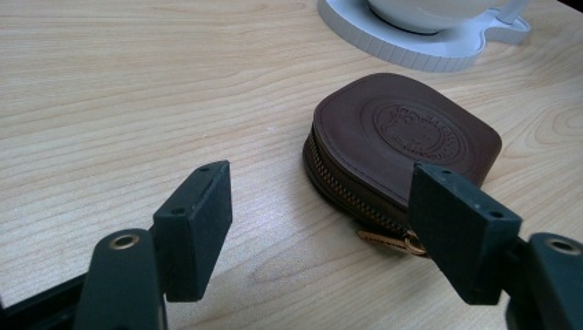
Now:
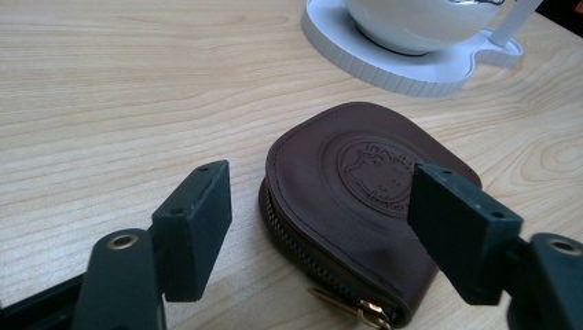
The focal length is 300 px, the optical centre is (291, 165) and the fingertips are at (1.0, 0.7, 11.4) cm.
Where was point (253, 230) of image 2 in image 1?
[300, 186]
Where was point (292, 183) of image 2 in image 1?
[338, 138]
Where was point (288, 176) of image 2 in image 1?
[333, 132]
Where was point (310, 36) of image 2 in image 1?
[327, 20]
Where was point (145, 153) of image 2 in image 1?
[196, 123]
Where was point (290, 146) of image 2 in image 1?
[331, 108]
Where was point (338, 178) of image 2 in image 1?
[377, 133]
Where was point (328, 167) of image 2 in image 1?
[366, 125]
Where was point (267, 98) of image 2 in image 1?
[296, 75]
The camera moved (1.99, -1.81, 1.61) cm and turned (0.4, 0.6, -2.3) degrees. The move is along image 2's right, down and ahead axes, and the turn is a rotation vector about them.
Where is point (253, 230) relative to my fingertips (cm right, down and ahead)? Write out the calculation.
Same point in image 1: (300, 186)
Lens distortion: small
Without the rotation = (300, 186) rotated by (-0.4, -0.6, 2.3) degrees = (296, 188)
Disparity in x = 296 - 253 = 43 px
Pixels from centre = 296 - 291 = 5 px
Depth = (focal length * move right - pixels from centre * move ahead) / disparity = (300 * 1.99 - 5 * 1.61) / 43 = (597 - 8.05) / 43 = 588.95 / 43 = 13.7 cm
Right of the camera = (x - centre x) * depth / focal length = (253 - 291) * 13.7 / 300 = -1.7 cm
Down from the camera = (y - centre y) * depth / focal length = (230 - 165) * 13.7 / 300 = 3.0 cm
Offset = (right, down, depth) - fingertips = (-1.7, 3.0, 13.7) - (1.0, 0.7, 11.4) = (-2.7, 2.3, 2.3) cm
Between the fingers? no
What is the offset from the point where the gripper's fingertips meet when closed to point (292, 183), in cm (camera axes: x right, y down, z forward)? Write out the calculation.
Same point in image 1: (338, 138)
Lens distortion: small
Without the rotation = (338, 138) rotated by (-0.4, -0.6, 2.3) degrees = (336, 142)
Disparity in x = 336 - 292 = 44 px
Pixels from centre = 336 - 291 = 45 px
Depth = (focal length * move right - pixels from centre * move ahead) / disparity = (300 * 1.99 - 45 * 1.61) / 44 = (597 - 72.45) / 44 = 524.55 / 44 = 11.9 cm
Right of the camera = (x - centre x) * depth / focal length = (292 - 291) * 11.9 / 300 = 0.0 cm
Down from the camera = (y - centre y) * depth / focal length = (183 - 165) * 11.9 / 300 = 0.7 cm
Offset = (right, down, depth) - fingertips = (0.0, 0.7, 11.9) - (1.0, 0.7, 11.4) = (-1.0, 0.0, 0.5) cm
Between the fingers? maybe
